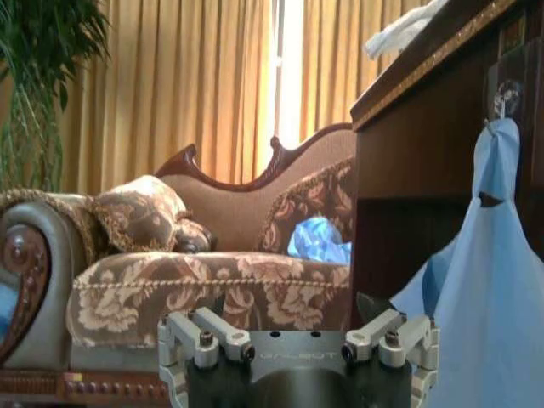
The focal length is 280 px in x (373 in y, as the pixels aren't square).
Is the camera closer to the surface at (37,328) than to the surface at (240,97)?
Yes
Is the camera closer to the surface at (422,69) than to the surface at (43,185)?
Yes
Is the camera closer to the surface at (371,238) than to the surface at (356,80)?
Yes
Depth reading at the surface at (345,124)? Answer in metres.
2.03 metres
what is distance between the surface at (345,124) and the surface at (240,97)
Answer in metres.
0.98 metres
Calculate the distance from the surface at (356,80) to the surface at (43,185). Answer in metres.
2.79 metres
